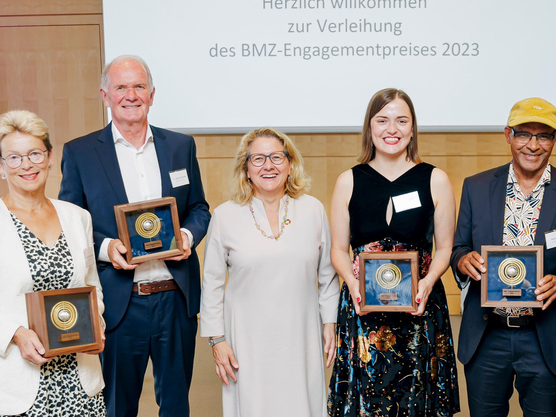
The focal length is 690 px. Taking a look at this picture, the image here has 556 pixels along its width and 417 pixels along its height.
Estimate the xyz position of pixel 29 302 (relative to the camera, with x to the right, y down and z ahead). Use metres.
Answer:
(-0.70, 0.27, 2.00)

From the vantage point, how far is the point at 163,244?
2.41 meters

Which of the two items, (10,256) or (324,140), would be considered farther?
(324,140)

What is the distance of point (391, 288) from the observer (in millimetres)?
2208

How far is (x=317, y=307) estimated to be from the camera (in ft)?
8.16

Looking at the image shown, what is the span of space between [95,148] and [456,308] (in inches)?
154

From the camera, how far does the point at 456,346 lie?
525 cm

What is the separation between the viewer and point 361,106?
5.36m

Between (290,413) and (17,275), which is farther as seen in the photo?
(290,413)

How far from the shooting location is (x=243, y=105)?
5418 mm

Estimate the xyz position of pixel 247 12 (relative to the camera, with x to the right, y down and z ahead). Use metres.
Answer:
(-0.22, -1.48, 5.33)

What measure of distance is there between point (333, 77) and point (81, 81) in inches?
78.7

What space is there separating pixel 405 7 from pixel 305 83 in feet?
3.10

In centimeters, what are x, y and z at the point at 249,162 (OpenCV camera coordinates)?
(-9, -16, 242)

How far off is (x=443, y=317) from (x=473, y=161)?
323 cm

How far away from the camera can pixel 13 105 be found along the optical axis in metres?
5.72

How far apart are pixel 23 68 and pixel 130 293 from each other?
12.3 feet

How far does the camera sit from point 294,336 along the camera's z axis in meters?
2.42

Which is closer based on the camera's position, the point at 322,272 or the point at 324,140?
the point at 322,272

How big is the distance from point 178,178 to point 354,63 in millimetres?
2989

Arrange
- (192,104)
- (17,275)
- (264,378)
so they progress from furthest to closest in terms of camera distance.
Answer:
(192,104) → (264,378) → (17,275)

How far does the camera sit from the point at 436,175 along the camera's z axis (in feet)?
7.84

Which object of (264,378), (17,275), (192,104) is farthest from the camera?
(192,104)
